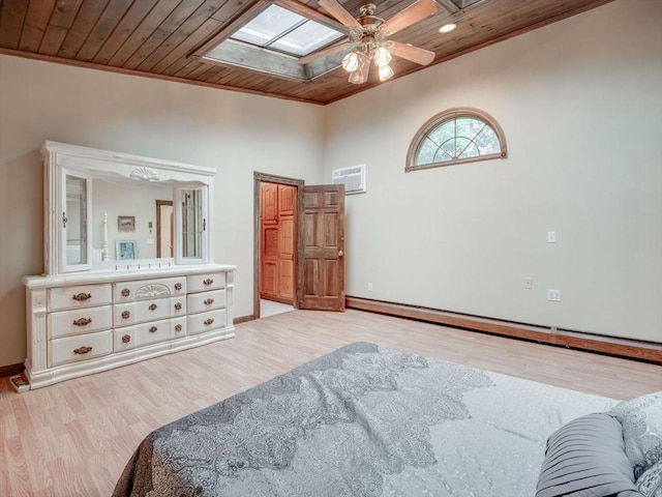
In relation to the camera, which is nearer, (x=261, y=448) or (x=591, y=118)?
(x=261, y=448)

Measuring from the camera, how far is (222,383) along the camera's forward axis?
111 inches

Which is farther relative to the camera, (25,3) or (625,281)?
(625,281)

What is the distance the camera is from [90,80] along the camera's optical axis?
11.5 ft

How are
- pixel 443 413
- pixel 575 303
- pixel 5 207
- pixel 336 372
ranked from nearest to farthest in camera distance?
pixel 443 413
pixel 336 372
pixel 5 207
pixel 575 303

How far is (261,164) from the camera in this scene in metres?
4.97

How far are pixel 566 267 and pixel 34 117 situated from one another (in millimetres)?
5423

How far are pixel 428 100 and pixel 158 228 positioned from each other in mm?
3761

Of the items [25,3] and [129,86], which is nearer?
[25,3]

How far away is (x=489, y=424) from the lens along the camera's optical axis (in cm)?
121

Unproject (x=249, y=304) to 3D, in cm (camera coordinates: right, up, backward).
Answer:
(-115, -80, -488)

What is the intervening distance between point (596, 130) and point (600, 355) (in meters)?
2.23

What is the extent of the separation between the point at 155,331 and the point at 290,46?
11.7 feet

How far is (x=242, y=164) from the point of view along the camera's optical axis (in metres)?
4.77

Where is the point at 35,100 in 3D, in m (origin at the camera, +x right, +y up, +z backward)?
(-2.73, 1.36, -3.19)

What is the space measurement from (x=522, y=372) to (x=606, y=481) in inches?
106

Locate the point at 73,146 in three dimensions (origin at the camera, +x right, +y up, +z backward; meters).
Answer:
(-2.31, 0.92, -3.10)

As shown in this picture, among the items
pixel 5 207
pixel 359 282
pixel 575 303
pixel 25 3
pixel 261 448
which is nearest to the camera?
pixel 261 448

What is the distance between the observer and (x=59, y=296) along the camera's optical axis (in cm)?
285

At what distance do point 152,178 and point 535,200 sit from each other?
13.7 feet

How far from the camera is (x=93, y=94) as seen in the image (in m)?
3.52

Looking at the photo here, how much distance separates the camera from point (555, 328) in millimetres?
3715

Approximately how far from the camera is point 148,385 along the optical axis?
2783mm
